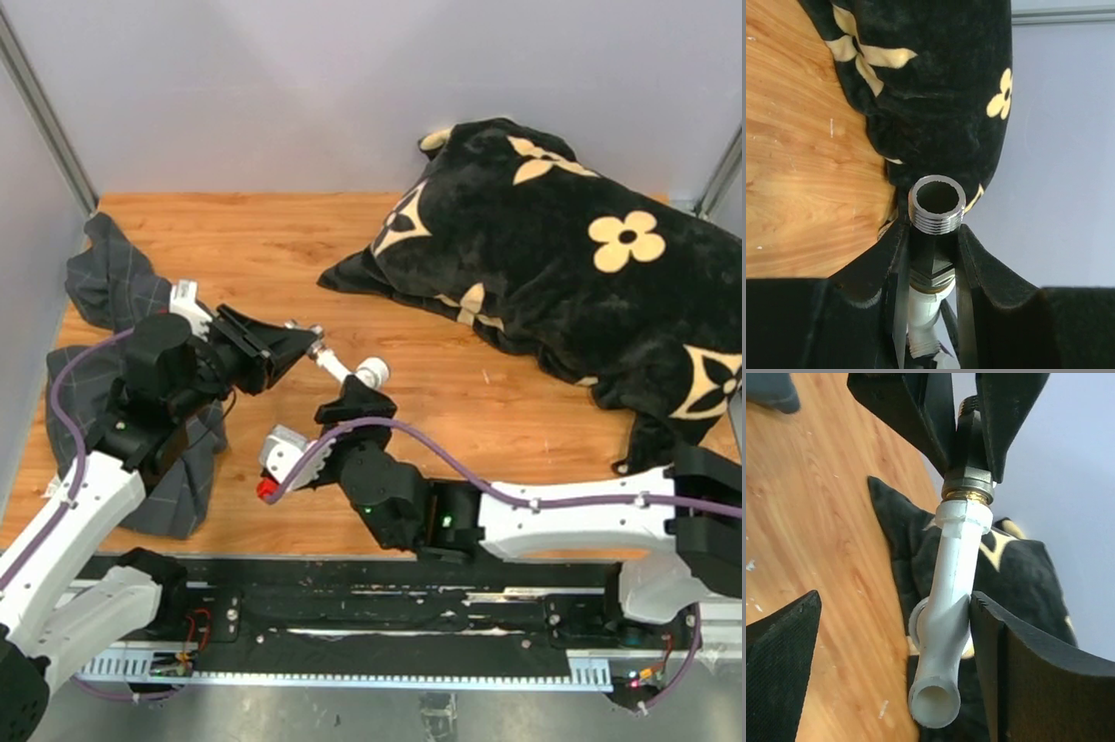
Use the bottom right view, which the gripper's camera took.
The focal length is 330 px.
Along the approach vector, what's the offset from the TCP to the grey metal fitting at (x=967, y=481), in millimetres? About 44 millimetres.
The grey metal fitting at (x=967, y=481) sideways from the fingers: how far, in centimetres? Right by 3.3 centimetres.
